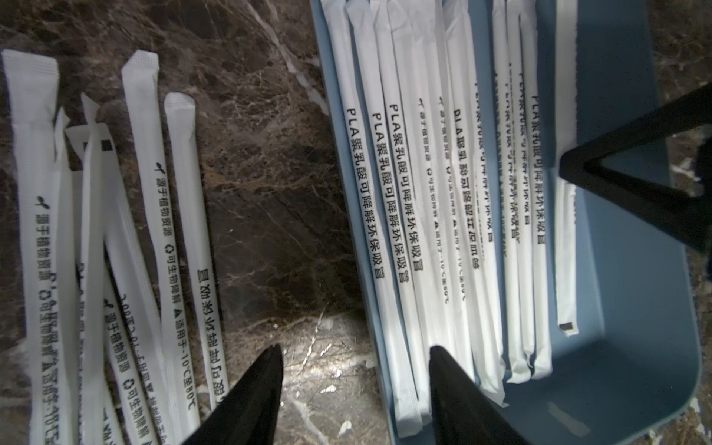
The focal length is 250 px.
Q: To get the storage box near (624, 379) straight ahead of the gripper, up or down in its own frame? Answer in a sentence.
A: Shift down.
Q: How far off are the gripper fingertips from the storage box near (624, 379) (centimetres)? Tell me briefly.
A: 18.9 cm from the fingertips.
